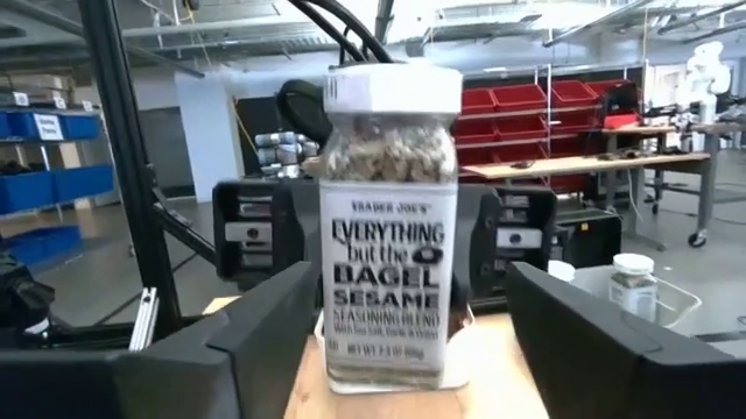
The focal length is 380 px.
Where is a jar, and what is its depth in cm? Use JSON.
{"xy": [392, 103], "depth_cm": 10.4}
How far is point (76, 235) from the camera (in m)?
3.642
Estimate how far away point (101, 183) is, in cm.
365.1
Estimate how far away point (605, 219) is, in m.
2.288
